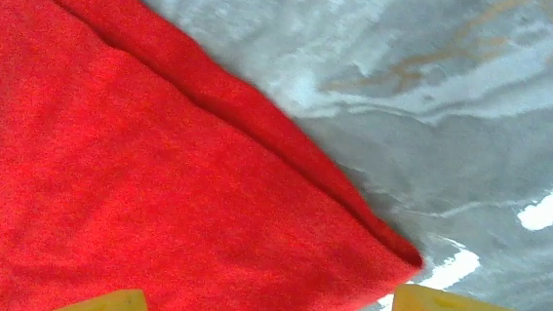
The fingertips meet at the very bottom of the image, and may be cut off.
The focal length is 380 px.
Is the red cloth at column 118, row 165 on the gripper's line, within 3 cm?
no
